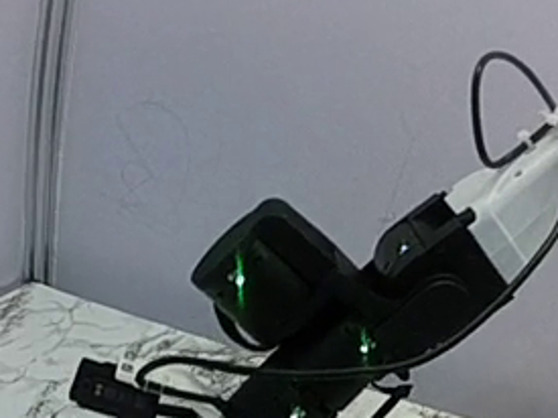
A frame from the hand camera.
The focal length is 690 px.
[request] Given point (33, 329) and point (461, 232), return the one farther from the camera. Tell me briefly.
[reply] Point (33, 329), by depth.
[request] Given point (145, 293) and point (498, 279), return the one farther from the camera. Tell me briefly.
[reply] Point (145, 293), by depth.
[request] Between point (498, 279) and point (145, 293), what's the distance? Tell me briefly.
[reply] It comes to 58.3 cm.
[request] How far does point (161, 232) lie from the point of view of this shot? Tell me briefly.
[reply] Somewhere near 83.9 cm.
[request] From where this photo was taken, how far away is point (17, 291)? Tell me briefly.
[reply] The depth is 82.2 cm.
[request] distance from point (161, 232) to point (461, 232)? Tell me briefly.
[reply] 53.5 cm
